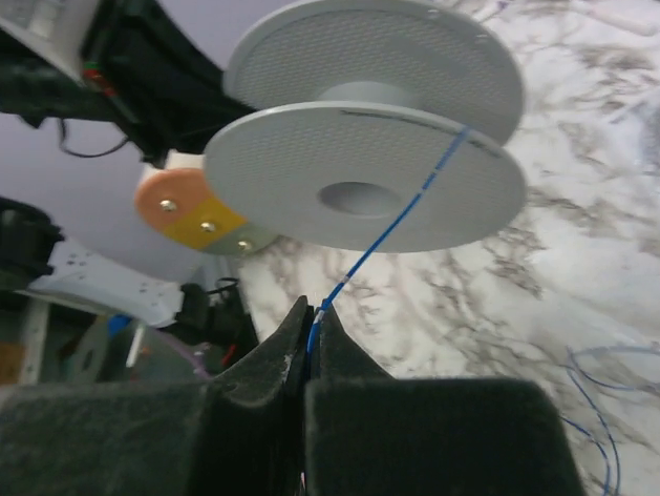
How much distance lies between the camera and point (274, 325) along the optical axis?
2.300 ft

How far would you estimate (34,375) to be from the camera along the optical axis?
2211 millimetres

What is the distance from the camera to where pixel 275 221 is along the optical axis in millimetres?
301

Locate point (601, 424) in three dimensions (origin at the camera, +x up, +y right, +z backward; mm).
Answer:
(-153, 237, -350)

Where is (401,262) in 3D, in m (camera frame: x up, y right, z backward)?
(-0.020, 0.099, -0.568)

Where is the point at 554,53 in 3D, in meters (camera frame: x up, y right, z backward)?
(0.255, 0.294, -0.531)

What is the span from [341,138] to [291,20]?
72 millimetres

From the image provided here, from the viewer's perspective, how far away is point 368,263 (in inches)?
23.96

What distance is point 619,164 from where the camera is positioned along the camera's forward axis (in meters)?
0.423

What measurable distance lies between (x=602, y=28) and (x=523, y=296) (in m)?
0.350

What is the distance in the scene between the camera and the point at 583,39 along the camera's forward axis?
1.672ft

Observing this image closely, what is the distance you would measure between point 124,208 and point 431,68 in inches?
31.29

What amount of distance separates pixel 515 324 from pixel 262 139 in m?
0.349

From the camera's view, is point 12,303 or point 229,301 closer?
point 229,301

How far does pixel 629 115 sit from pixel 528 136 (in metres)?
0.105

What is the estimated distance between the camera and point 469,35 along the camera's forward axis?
20.8 cm

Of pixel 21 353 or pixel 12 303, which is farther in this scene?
pixel 12 303

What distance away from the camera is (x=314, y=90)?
0.258m

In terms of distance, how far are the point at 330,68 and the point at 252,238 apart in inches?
20.82

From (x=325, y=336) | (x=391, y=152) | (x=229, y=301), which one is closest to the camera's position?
(x=325, y=336)

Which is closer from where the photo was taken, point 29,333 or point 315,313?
point 315,313

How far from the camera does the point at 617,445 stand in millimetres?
338

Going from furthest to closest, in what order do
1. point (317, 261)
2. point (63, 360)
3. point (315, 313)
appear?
point (63, 360)
point (317, 261)
point (315, 313)
